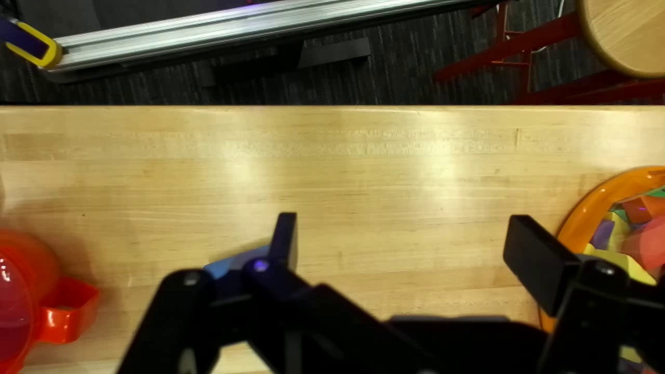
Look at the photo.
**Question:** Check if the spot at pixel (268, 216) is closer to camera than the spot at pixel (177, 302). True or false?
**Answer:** false

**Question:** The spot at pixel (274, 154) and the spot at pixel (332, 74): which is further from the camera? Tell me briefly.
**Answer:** I'd go with the spot at pixel (332, 74).

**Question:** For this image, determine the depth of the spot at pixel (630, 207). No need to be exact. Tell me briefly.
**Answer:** It's roughly 16 inches from the lens.

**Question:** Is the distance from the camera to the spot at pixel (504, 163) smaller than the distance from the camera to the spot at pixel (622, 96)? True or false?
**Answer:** true

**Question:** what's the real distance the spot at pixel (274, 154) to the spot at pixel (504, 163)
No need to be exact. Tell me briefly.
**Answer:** I'd say 10 inches.

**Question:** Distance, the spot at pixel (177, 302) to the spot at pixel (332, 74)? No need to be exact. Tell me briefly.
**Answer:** Straight line: 48 inches.

